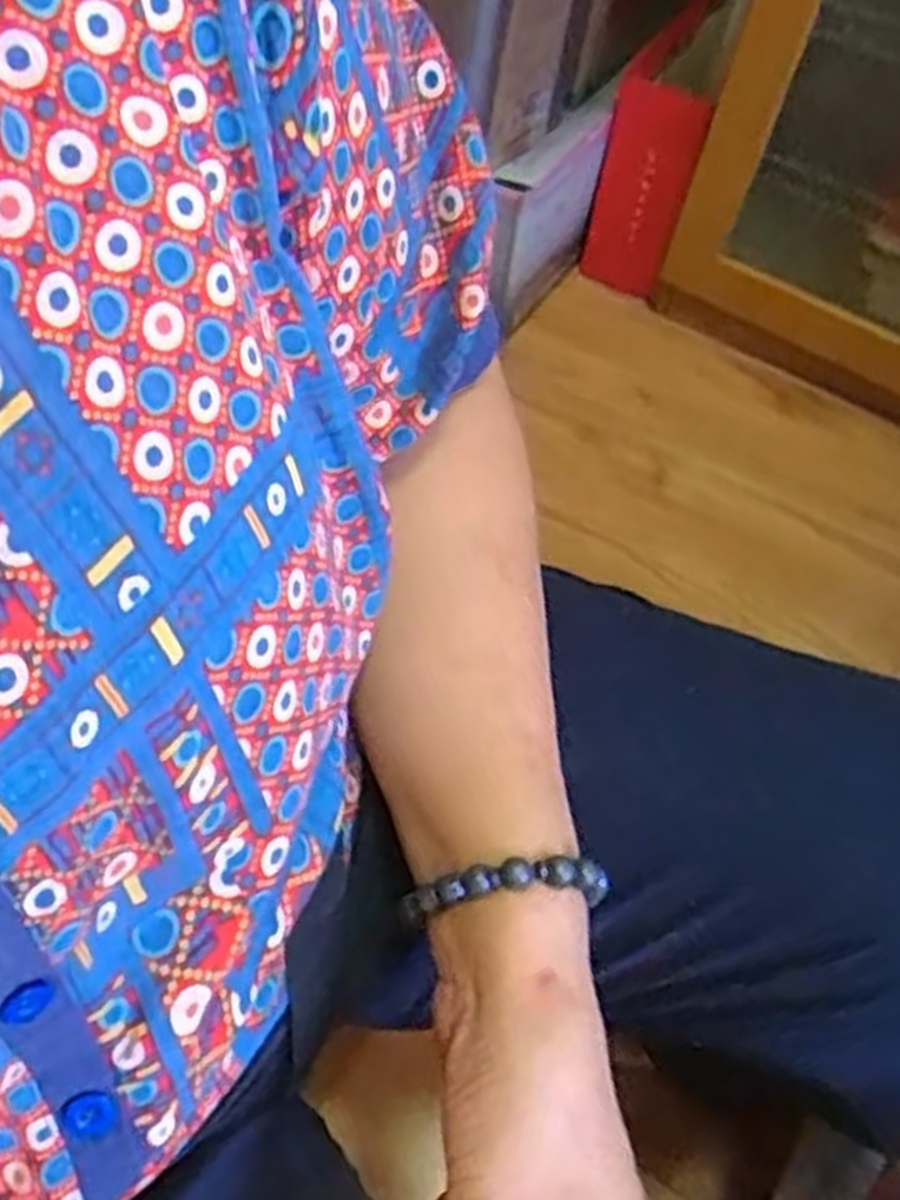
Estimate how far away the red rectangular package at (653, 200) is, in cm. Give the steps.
Opposite edges: (670, 84), (612, 290)
Physical span ~ 25.6 cm
Apparent span = sqrt((670 - 612)**2 + (290 - 84)**2) = 214 px
Focal length ~ 1090 px
Depth = focal length * physical span / apparent span = 1090 * 25.6 / 214 = 130.4 cm
